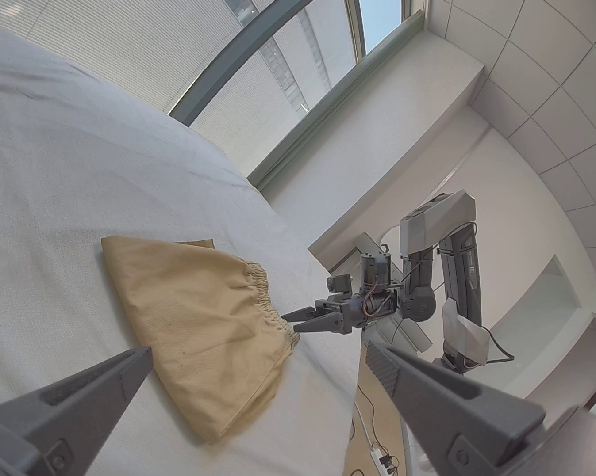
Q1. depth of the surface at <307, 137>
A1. approximately 80.3 in

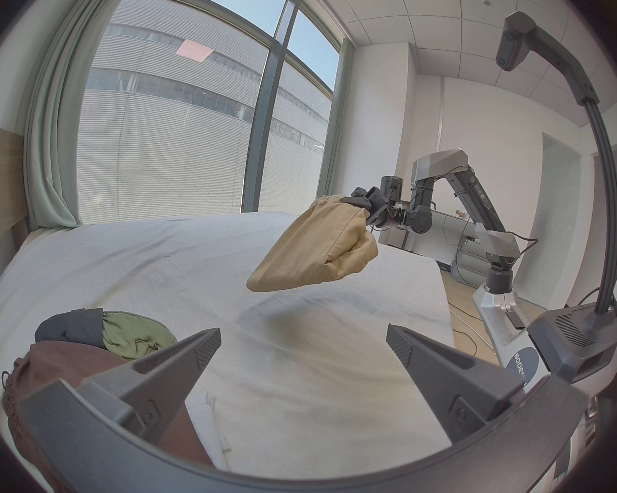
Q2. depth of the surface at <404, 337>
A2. approximately 2.9 in

